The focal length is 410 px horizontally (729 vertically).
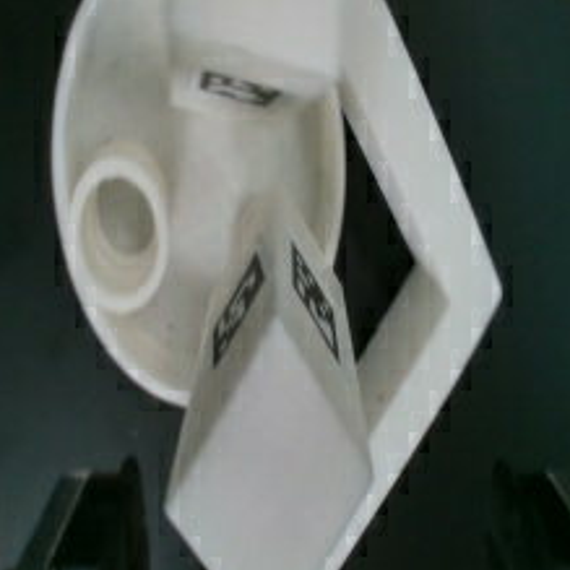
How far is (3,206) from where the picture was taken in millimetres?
162

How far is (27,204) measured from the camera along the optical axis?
6.44 inches

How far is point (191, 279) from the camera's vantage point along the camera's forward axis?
180 millimetres

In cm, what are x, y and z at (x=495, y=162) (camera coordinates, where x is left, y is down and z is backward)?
(-10.7, -3.5, -20.9)

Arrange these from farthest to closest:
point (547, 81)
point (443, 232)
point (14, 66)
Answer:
1. point (547, 81)
2. point (443, 232)
3. point (14, 66)

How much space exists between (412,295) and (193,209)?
0.11 m

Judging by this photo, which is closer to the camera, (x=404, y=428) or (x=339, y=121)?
(x=339, y=121)

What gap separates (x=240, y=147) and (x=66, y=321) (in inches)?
3.34

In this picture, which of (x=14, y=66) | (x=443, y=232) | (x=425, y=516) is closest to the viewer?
(x=14, y=66)

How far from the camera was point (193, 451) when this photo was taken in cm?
9.9

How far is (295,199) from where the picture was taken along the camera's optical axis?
0.18 m

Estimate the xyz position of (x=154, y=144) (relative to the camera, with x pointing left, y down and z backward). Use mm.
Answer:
(53, -32, -167)

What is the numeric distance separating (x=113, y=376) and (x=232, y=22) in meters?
0.13

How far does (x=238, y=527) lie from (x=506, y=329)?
190 mm

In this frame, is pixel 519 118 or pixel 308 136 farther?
pixel 519 118

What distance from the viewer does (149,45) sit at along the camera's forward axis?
0.16 meters

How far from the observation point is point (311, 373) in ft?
0.32

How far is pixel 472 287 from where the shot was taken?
186 millimetres

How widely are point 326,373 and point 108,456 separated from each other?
0.426 feet

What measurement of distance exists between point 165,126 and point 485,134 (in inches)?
6.03

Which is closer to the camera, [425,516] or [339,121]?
[339,121]

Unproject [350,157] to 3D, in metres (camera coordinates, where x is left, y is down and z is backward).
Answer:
(-0.030, -0.033, -0.190)

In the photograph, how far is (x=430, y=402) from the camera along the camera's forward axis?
192 millimetres
